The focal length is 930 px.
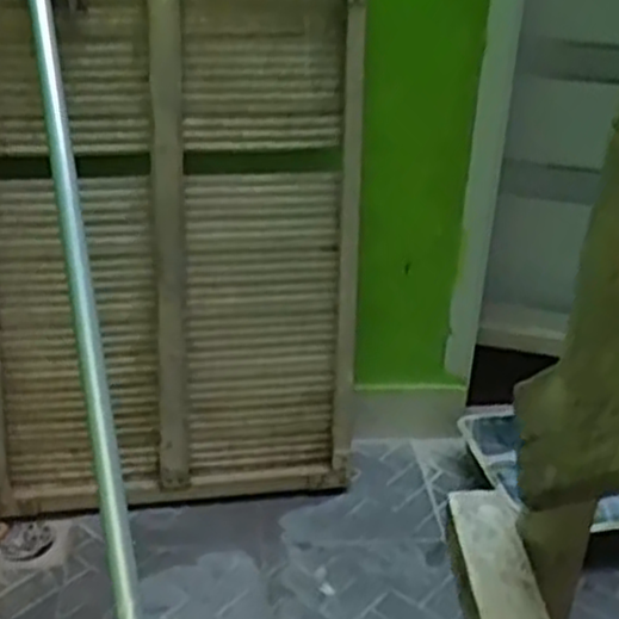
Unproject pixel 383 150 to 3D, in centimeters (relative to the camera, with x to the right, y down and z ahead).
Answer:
(10.5, -22.5, 131.4)

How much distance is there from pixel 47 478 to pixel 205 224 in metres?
0.406

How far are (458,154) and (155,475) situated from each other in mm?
607

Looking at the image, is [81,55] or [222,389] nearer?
[81,55]

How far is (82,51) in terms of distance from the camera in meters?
1.111

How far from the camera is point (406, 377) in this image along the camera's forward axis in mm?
1466

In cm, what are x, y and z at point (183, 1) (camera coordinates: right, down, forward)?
(-15.3, -37.2, 111.2)

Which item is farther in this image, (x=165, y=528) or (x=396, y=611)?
(x=165, y=528)

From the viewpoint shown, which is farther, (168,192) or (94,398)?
(168,192)

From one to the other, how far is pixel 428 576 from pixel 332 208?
0.481 metres

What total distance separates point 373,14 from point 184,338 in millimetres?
531

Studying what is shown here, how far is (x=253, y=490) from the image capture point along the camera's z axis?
1.320 m

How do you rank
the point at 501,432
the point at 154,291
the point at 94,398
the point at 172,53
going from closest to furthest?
1. the point at 94,398
2. the point at 172,53
3. the point at 154,291
4. the point at 501,432

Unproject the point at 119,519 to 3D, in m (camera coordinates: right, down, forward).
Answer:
(-0.156, 0.172, 0.778)

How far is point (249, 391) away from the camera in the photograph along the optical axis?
1286 mm

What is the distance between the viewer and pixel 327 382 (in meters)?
1.288

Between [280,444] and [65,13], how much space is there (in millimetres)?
634

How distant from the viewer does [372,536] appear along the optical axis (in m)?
1.262

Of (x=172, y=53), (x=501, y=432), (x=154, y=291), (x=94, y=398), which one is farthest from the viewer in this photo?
(x=501, y=432)

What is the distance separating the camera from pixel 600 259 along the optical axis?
68.2 cm

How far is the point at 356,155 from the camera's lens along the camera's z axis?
118.3 centimetres

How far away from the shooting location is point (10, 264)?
1.179m

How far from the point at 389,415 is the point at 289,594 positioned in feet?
1.224
